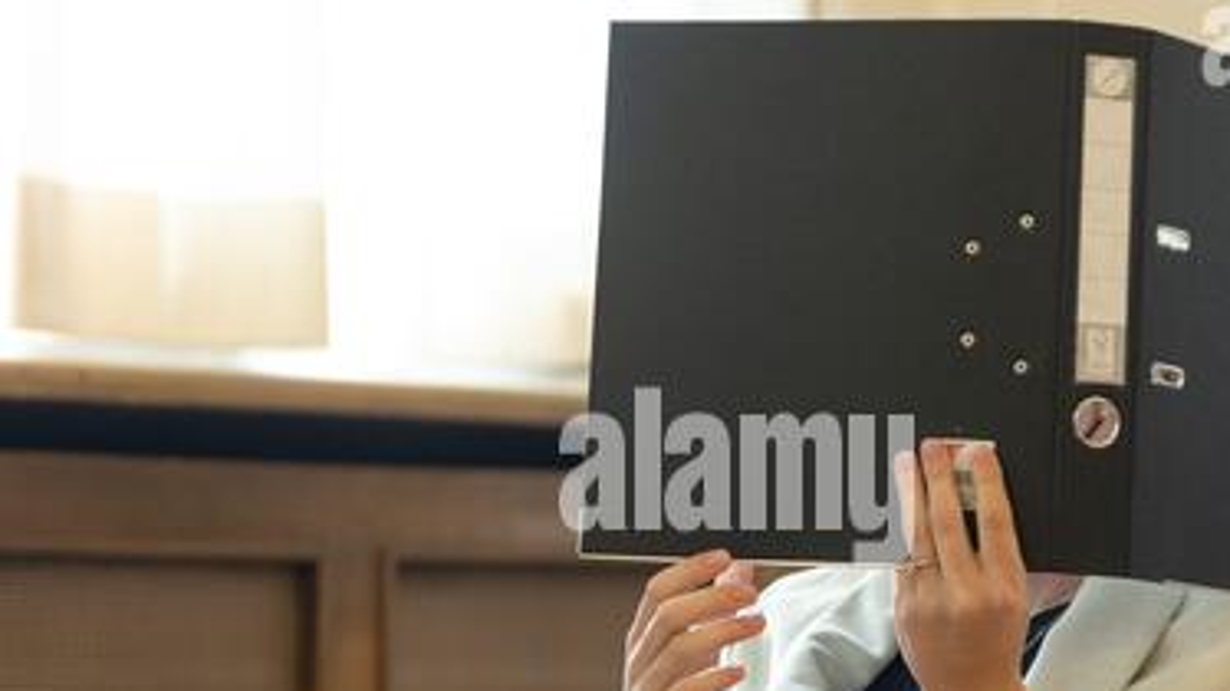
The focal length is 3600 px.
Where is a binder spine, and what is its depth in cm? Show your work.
Pixel: (1100, 304)
Edge pixels: (1093, 567), (1106, 34)
Size in the image = sqrt((1106 - 1093)^2 + (567 - 34)^2) = 533 px
Actual size: about 30.9 cm
Distance = focal length * actual size / size in the image = 3600 * 30.9 / 533 = 208.7 cm
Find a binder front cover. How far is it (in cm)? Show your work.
Pixel: (827, 268)
Edge pixels: (708, 544), (932, 24)
Size in the image = sqrt((932 - 708)^2 + (544 - 24)^2) = 566 px
Actual size: about 33.5 cm
Distance = focal length * actual size / size in the image = 3600 * 33.5 / 566 = 213.1 cm
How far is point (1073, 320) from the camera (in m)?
2.080
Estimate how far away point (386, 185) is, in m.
2.912
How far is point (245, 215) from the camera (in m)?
2.814
